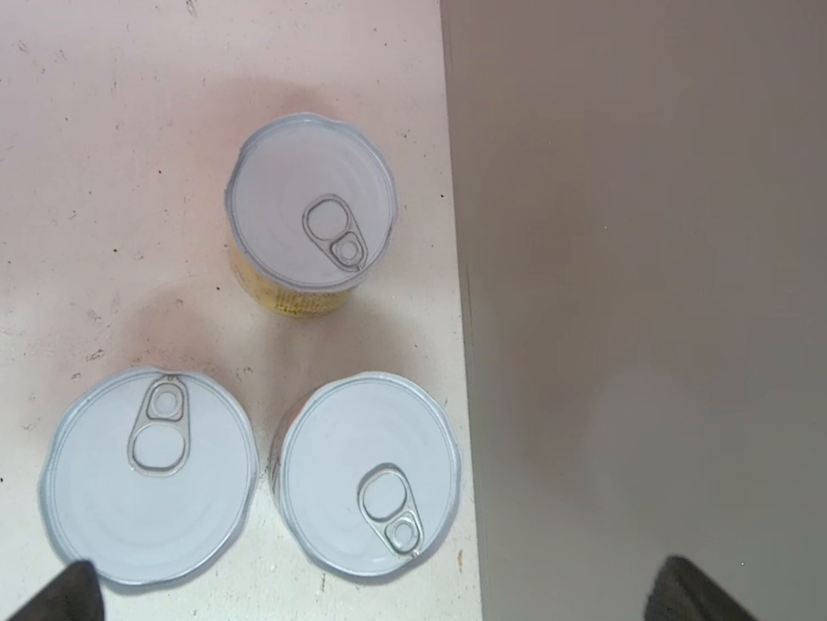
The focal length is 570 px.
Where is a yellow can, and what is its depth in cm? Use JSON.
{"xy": [309, 186], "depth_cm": 24.2}
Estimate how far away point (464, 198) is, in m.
0.310
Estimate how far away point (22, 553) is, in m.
0.242
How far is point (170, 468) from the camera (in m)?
0.207
